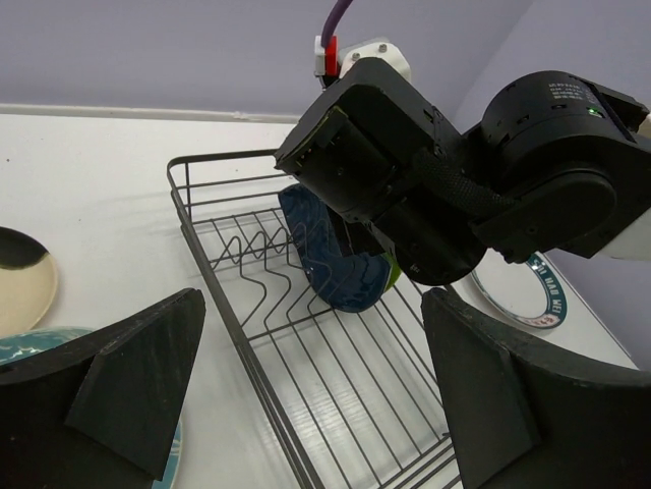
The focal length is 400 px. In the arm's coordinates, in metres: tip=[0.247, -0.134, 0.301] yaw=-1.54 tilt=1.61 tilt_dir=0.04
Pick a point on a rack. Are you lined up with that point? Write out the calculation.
Rack: at (344, 382)
Going straight down, the gripper lands at: (211, 470)
Error right in the image ≈ 0.129 m
Error up in the image ≈ 0.099 m
Image right, in the arm's axes = (cos(yaw), sin(yaw)) = (cos(-1.54), sin(-1.54)) = (0.031, -1.000)
Image up, in the arm's axes = (-sin(yaw), cos(yaw)) = (1.000, 0.031)
Move = error right * image right + error up * image up = 0.129 * (0.031, -1.000) + 0.099 * (1.000, 0.031) = (0.103, -0.126) m
Goal = tip + move = (0.247, -0.134) + (0.103, -0.126) = (0.350, -0.260) m
Length of the move = sqrt(0.103^2 + (-0.126)^2) = 0.163 m
Lined up (within 0.02 m)? 0.163 >= 0.02, so no
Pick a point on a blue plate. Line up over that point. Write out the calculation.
Blue plate: at (351, 282)
Going straight down, the gripper lands at: (211, 470)
Error right in the image ≈ 0.114 m
Error up in the image ≈ 0.188 m
Image right, in the arm's axes = (cos(yaw), sin(yaw)) = (cos(-1.54), sin(-1.54)) = (0.031, -1.000)
Image up, in the arm's axes = (-sin(yaw), cos(yaw)) = (1.000, 0.031)
Move = error right * image right + error up * image up = 0.114 * (0.031, -1.000) + 0.188 * (1.000, 0.031) = (0.192, -0.108) m
Goal = tip + move = (0.247, -0.134) + (0.192, -0.108) = (0.439, -0.242) m
Length of the move = sqrt(0.192^2 + (-0.108)^2) = 0.220 m
Lined up before moving (within 0.02 m)? 0.220 >= 0.02, so no
